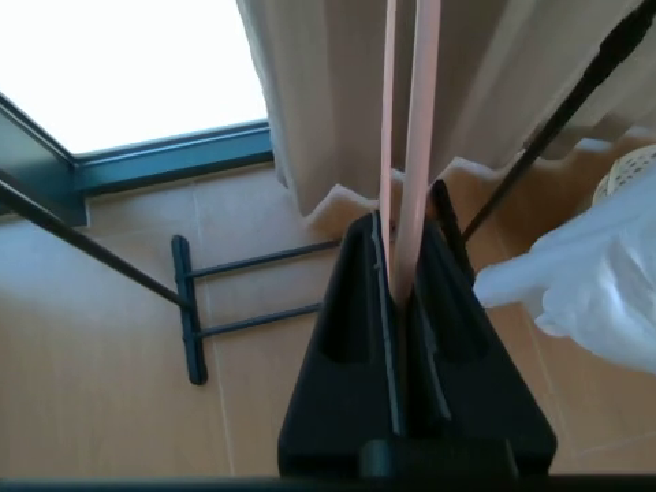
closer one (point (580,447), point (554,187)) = point (580,447)
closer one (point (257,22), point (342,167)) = point (257,22)
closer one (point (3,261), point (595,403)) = point (595,403)
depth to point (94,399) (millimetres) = 1132
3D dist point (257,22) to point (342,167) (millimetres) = 532
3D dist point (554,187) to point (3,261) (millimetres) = 1573
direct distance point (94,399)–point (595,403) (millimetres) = 1238
